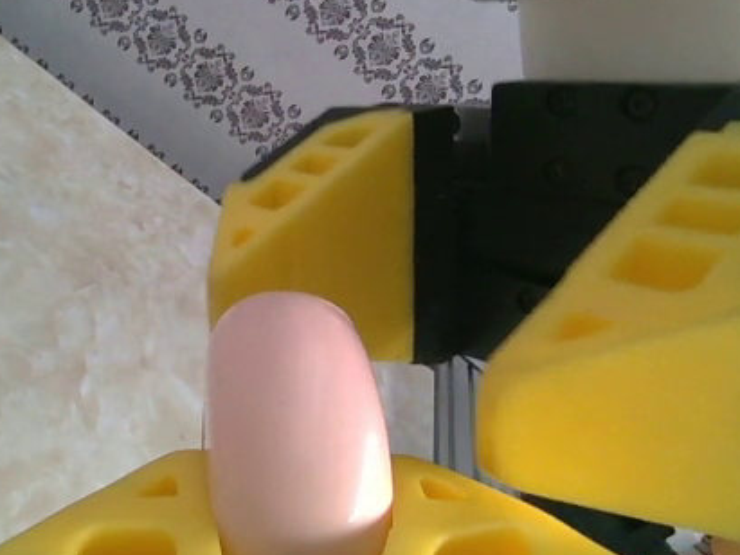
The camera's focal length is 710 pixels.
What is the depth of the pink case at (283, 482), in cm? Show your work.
Actual size ≈ 1.9 cm
Edge pixels: (211, 489), (391, 472)
Size in pixels = √((391 − 211)² + (489 − 472)²) = 181 px
Distance = focal length × actual size ÷ size in pixels = 710 × 1.9 ÷ 181 = 7.5 cm
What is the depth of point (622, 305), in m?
0.08
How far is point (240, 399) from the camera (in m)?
0.08
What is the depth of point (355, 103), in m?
0.70
